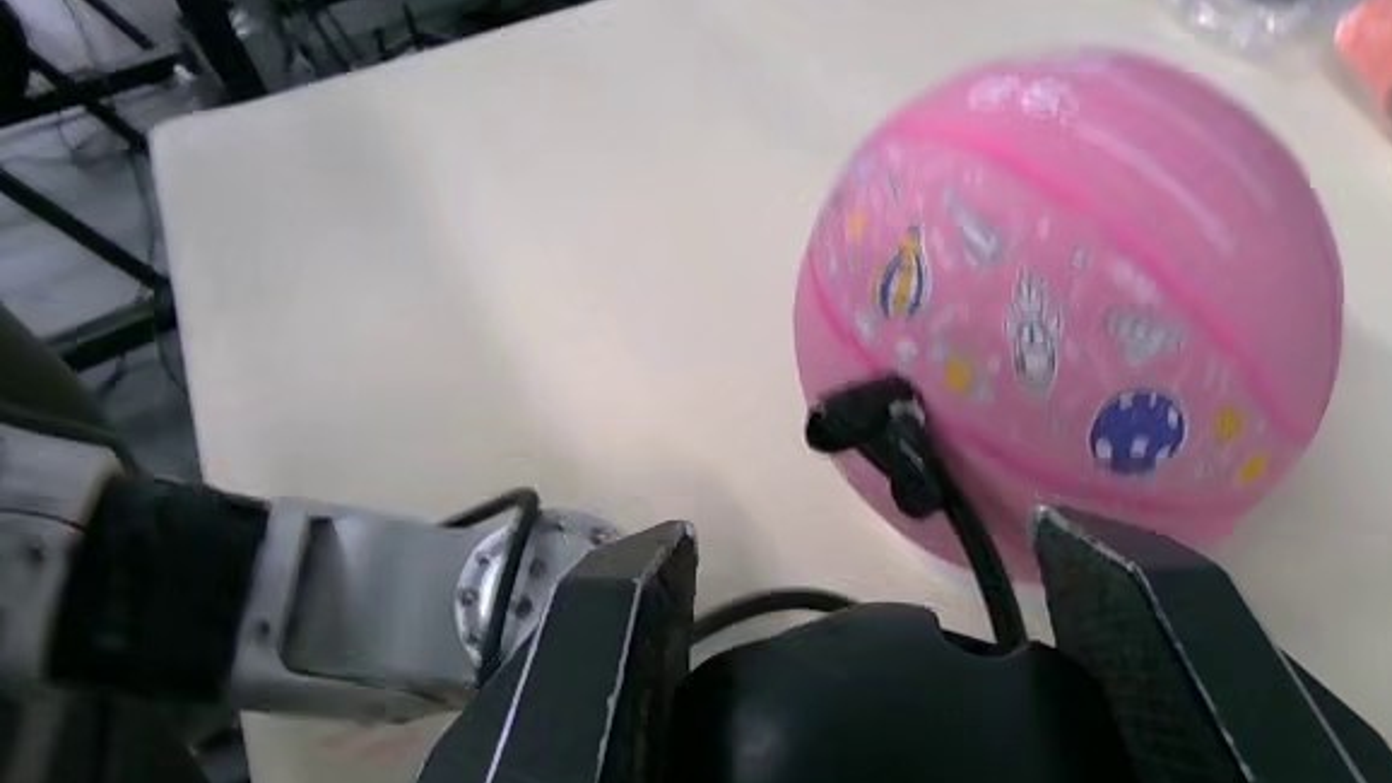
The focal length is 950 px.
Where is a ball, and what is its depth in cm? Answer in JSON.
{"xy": [1077, 244], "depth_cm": 24.4}
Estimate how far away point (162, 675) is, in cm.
23.9
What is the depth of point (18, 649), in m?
0.22
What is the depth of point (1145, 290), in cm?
24.2
